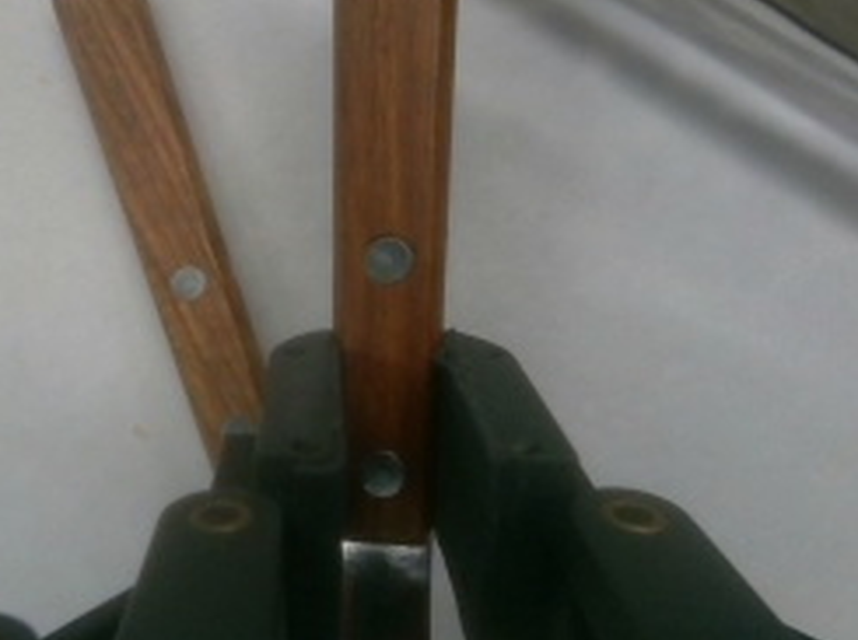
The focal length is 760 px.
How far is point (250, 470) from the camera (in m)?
0.080
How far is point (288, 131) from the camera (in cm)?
14.5
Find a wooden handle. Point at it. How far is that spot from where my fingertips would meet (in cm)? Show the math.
Where the fingertips would meet: at (378, 383), depth ≈ 11.2 cm
Wooden handle: at (390, 148), depth ≈ 7.9 cm
Ahead = object depth − fingertip depth = 7.9 − 11.2 = -3.3 cm
Right of the fingertips ≈ -0.1 cm
Down from the fingertips ≈ -2.6 cm
Total distance = √(ahead² + right² + down²) = √((-3.3)² + (-0.1)² + (-2.6)²) = 4.2 cm
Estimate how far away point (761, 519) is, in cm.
13.6
